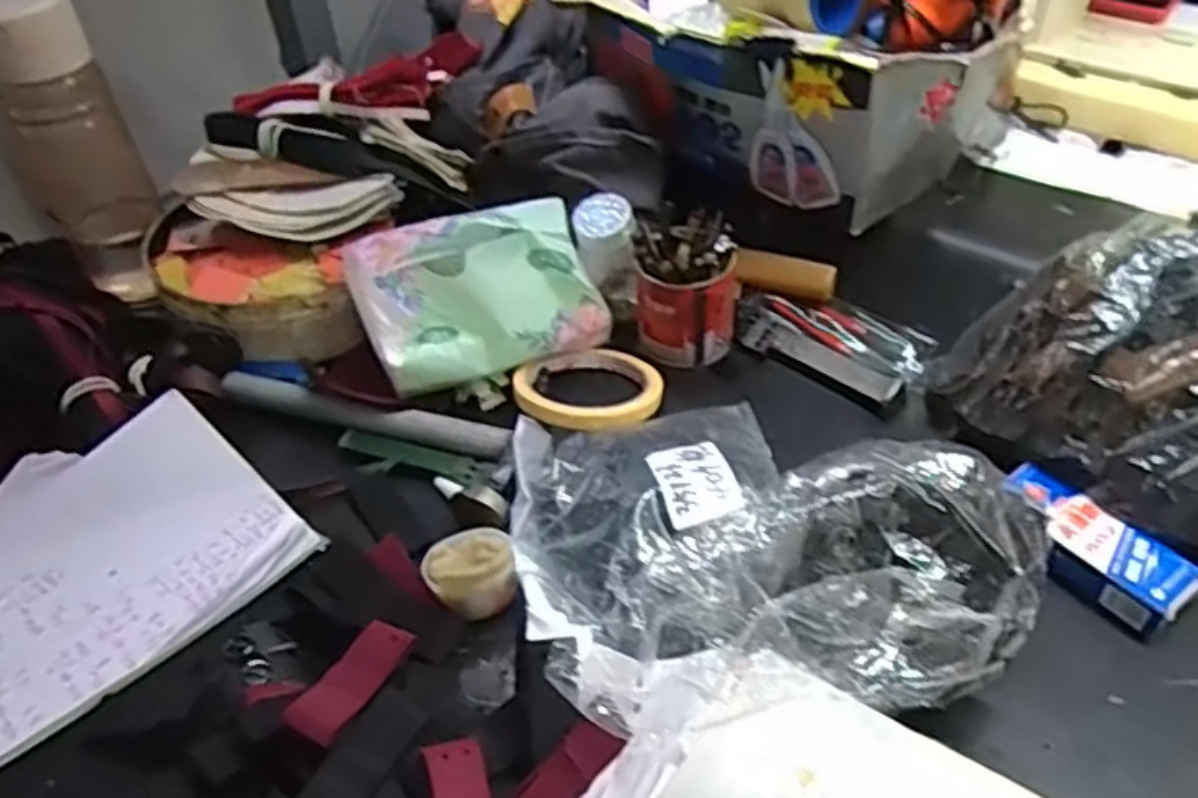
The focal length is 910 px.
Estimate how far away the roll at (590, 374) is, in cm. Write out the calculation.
Endpoints: (512, 395), (665, 385)
True size ≈ 9.7 cm
Size in pixels = √((665 - 512)² + (395 - 385)²) = 153 px
Depth = focal length × true size / size in pixels = 910 × 9.7 / 153 = 57.7 cm
